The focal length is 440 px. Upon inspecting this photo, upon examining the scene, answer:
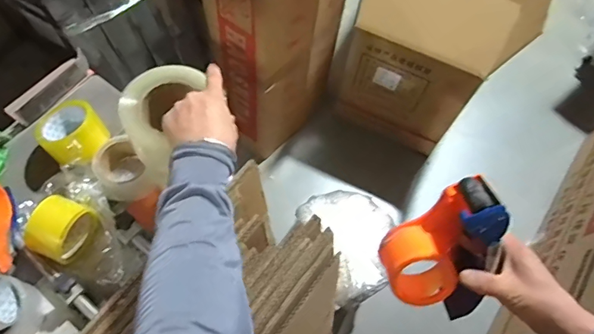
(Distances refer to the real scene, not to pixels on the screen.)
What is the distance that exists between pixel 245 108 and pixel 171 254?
3.593 ft

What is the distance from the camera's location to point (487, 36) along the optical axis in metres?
1.289

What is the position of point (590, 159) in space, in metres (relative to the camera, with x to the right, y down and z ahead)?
(1.069, -0.027, 1.666)

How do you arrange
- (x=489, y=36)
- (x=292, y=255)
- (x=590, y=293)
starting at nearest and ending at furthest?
1. (x=292, y=255)
2. (x=489, y=36)
3. (x=590, y=293)

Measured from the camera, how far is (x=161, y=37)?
1.090 metres

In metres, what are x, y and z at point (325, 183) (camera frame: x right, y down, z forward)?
(0.102, 0.061, 1.614)

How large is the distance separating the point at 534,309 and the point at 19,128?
82.2 cm

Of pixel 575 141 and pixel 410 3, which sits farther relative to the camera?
pixel 575 141

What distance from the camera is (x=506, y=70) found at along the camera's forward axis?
1932 mm

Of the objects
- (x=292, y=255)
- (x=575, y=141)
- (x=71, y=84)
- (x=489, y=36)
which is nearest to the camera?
(x=292, y=255)

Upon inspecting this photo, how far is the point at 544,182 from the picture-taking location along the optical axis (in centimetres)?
198.1

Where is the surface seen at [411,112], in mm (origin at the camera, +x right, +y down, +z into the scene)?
(398, -189, 1575)

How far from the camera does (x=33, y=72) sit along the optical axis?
1011mm

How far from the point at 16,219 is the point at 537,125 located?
194.8cm

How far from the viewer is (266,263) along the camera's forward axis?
625mm

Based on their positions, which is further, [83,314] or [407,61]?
[407,61]

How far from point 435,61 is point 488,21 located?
169 millimetres

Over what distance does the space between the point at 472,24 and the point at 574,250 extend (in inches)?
28.42

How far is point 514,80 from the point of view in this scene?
1929 mm

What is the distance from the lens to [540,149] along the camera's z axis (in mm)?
1961

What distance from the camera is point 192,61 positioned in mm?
1230

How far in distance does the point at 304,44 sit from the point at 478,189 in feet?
3.094

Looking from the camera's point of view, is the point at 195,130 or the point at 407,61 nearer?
the point at 195,130
